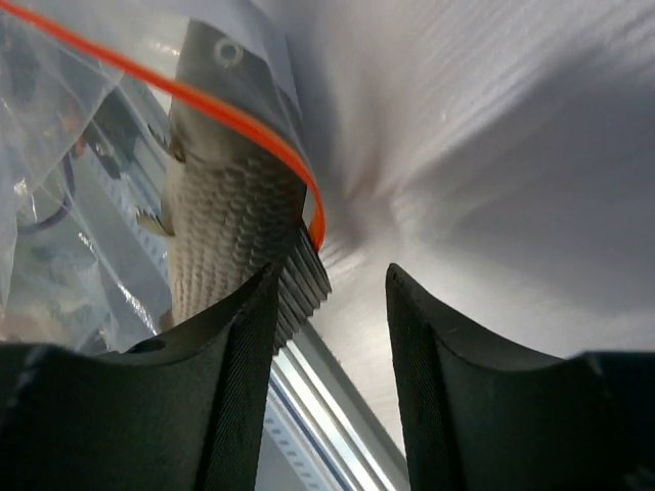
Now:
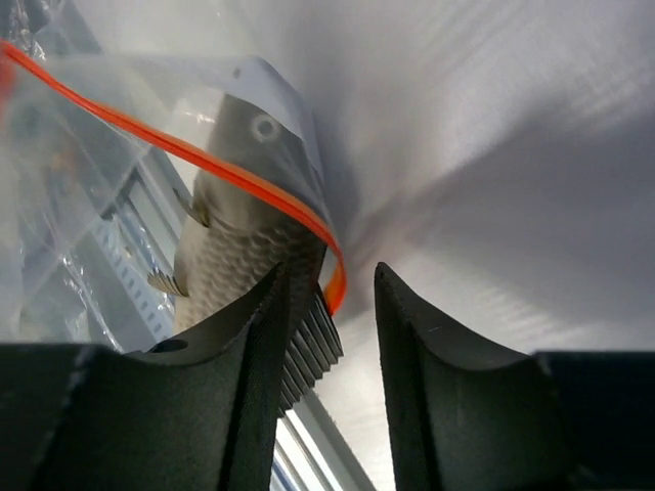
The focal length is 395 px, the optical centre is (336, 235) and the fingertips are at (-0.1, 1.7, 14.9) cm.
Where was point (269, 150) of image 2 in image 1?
[234, 75]
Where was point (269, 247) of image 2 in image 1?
[244, 179]
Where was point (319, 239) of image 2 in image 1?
[292, 171]
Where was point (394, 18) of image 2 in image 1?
out of view
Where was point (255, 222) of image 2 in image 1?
[227, 153]
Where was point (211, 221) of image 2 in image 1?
[185, 156]
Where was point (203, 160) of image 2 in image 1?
[167, 87]
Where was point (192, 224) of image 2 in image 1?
[171, 162]
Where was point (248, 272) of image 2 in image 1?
[225, 206]
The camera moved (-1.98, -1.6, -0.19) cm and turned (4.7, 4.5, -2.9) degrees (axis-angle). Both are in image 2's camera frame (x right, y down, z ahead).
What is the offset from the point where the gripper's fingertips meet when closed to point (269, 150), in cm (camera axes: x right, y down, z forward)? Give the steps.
In image 1: (234, 75)
Lens distortion: small
Corrected for the turn = (234, 75) rotated by (-4.7, -4.5, 2.9) degrees = (211, 103)
Shift in x = 211 - 269 = -58 px
Pixels from centre = 211 - 336 = -125 px
Depth = (focal length * move right - pixels from centre * move ahead) / shift = (395 * (-1.98) - (-125) * (-0.19)) / (-58) = (-782.1 - 23.75) / (-58) = -805.85 / (-58) = 13.9 cm
Right of the camera = (x - centre x) * depth / focal length = (269 - 336) * 13.9 / 395 = -2.4 cm
Down from the camera = (y - centre y) * depth / focal length = (150 - 235) * 13.9 / 395 = -3.0 cm
Offset = (right, down, depth) - fingertips = (-2.4, -3.0, 13.9) - (-0.1, 1.7, 14.9) = (-2.3, -4.7, -1.0) cm
Between the fingers? no
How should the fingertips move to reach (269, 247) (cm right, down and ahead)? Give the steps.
In image 1: (244, 179)
Lens distortion: small
Corrected for the turn = (244, 179) rotated by (-4.7, -4.5, 2.9) degrees = (214, 205)
Shift in x = 214 - 269 = -55 px
Pixels from centre = 214 - 336 = -122 px
Depth = (focal length * move right - pixels from centre * move ahead) / shift = (395 * (-1.98) - (-122) * (-0.19)) / (-55) = (-782.1 - 23.18) / (-55) = -805.28 / (-55) = 14.6 cm
Right of the camera = (x - centre x) * depth / focal length = (269 - 336) * 14.6 / 395 = -2.5 cm
Down from the camera = (y - centre y) * depth / focal length = (247 - 235) * 14.6 / 395 = 0.4 cm
Offset = (right, down, depth) - fingertips = (-2.5, 0.4, 14.6) - (-0.1, 1.7, 14.9) = (-2.4, -1.3, -0.3) cm
Between the fingers? maybe
